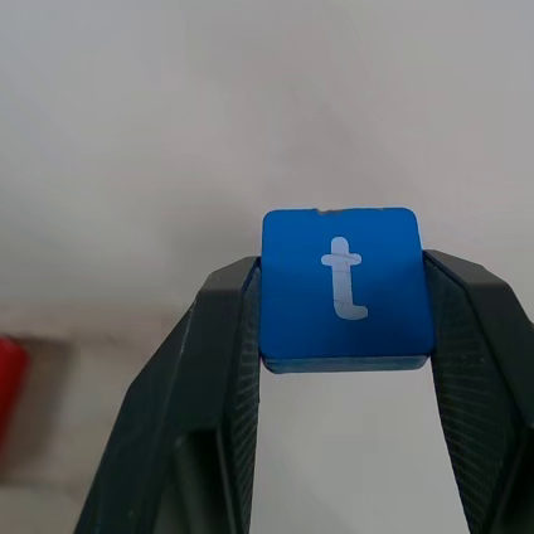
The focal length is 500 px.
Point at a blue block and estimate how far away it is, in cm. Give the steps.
Location: (343, 278)
Opposite edges: (343, 211), (347, 370)
Size in the image = sqrt((347 - 343)^2 + (370 - 211)^2) = 159 px
True size ≈ 3.2 cm
Depth = focal length * true size / size in the image = 500 * 3.2 / 159 = 10.1 cm
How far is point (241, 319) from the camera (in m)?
0.072
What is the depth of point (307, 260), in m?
0.098
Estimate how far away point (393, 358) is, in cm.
8.8
